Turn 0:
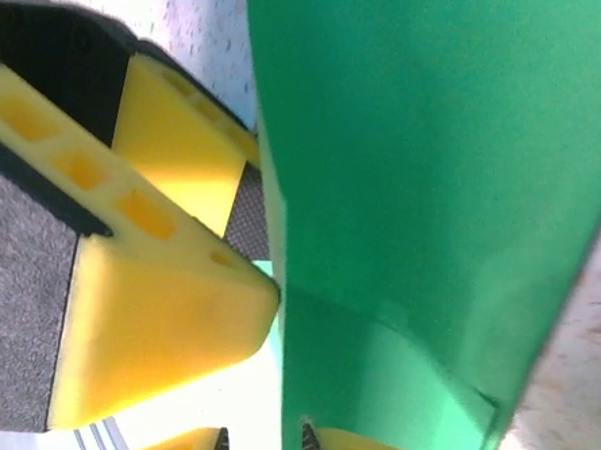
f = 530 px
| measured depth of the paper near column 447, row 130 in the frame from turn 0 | 4 inches |
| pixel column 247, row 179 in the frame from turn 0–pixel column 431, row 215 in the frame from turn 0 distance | 2 inches |
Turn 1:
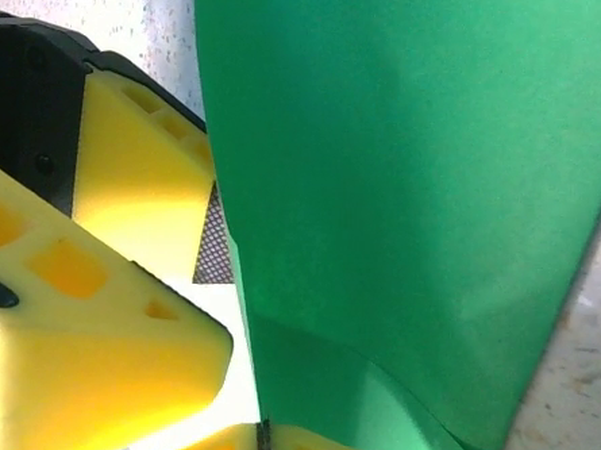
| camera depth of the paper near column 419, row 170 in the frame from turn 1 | 4 inches |
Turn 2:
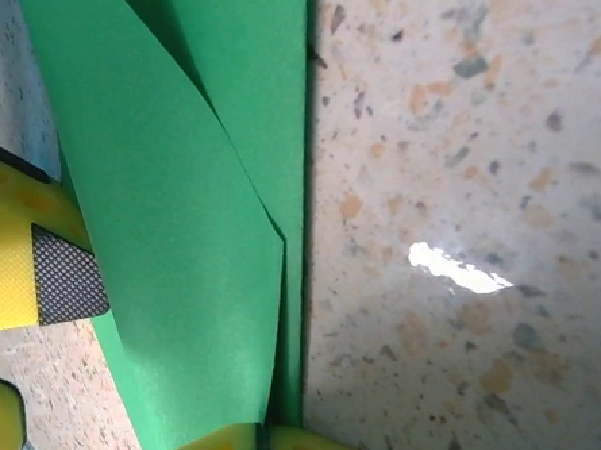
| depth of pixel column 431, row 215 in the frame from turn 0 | 4 inches |
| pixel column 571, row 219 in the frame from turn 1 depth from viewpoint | 3 inches |
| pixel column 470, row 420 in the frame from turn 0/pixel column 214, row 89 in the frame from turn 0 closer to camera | pixel column 470, row 420 in the frame from turn 0 |
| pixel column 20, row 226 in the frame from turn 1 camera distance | 3 inches |
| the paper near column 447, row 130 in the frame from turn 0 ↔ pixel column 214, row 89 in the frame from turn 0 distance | 4 inches |
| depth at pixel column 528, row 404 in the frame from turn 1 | 3 inches |
